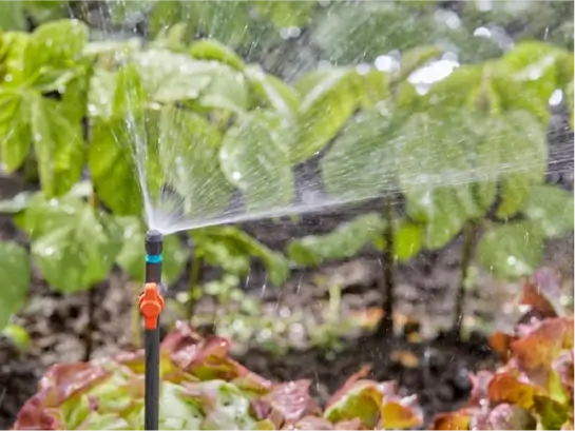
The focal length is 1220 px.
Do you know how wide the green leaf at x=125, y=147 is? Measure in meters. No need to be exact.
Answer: 0.06 m
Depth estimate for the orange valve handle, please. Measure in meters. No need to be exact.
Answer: 0.77 m
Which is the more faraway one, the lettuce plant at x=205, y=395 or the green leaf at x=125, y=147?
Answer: the green leaf
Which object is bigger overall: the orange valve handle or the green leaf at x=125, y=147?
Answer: the green leaf
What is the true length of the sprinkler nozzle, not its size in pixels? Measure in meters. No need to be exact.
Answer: 0.03 m
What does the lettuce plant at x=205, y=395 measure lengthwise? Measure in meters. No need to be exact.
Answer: 0.30 m
